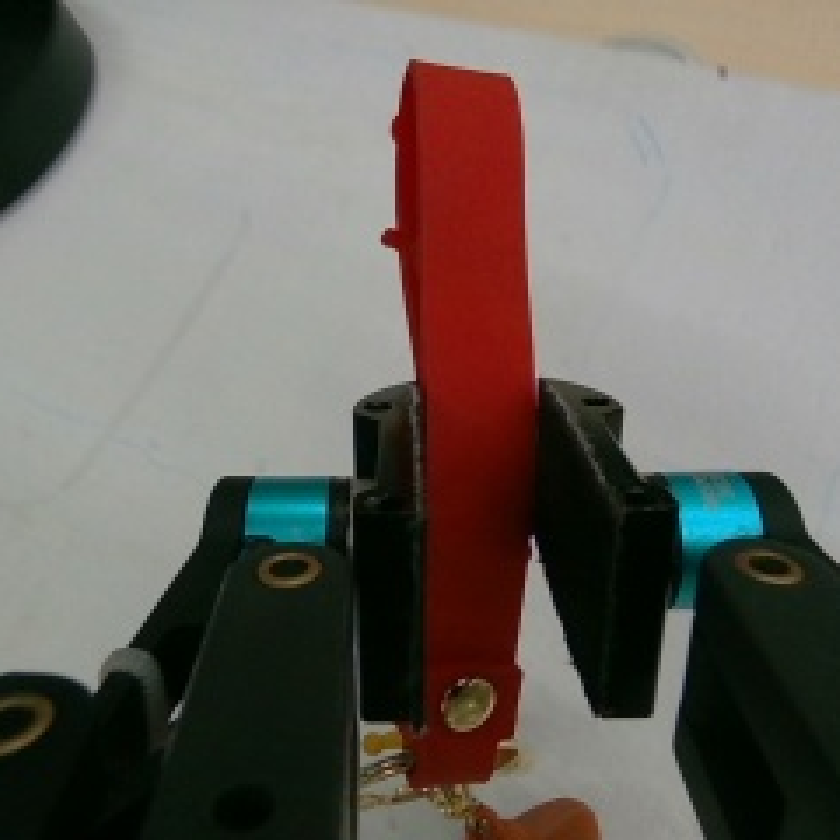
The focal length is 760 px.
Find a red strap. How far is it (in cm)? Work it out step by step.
Position in the image: (456, 236)
Edge pixels: (449, 70), (481, 779)
Size in pixels = √((481 - 449)² + (779 - 70)²) = 710 px
Physical size ≈ 9.1 cm
Depth = focal length × physical size / size in pixels = 760 × 9.1 / 710 = 9.7 cm
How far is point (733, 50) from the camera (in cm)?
26.0
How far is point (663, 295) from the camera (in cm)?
22.6
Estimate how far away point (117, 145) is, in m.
0.303
